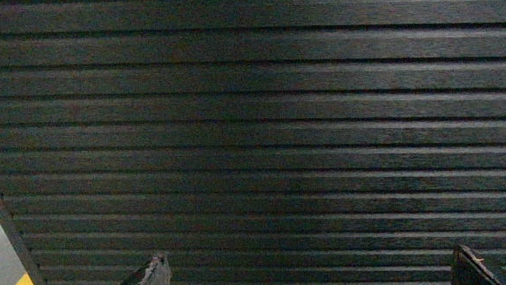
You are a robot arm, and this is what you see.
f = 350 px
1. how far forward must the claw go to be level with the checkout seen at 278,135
Close to 7.5in.
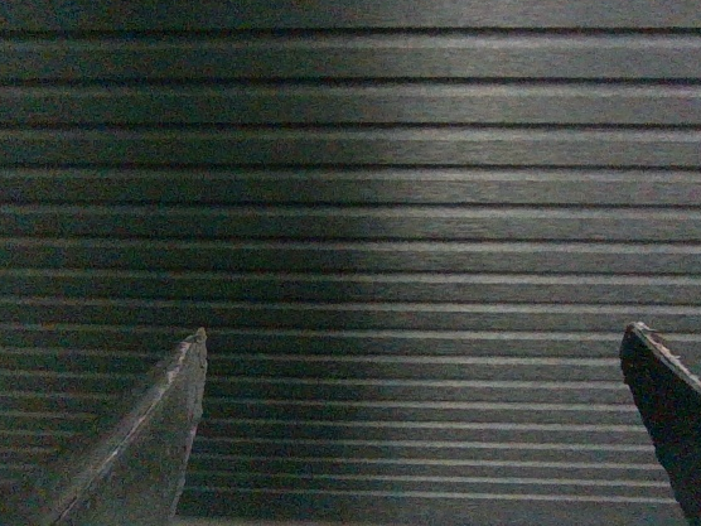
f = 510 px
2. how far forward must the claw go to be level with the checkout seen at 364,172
Close to 7.1in.
